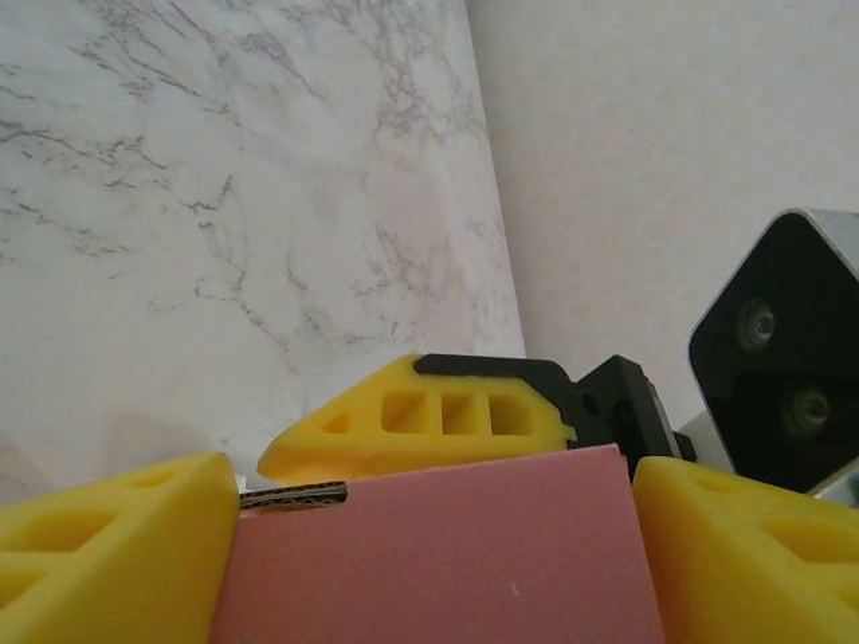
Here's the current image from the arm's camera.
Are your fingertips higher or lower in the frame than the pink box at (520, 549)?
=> higher
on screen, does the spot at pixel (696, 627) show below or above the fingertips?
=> below
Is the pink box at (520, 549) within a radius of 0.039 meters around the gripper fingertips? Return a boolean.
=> true
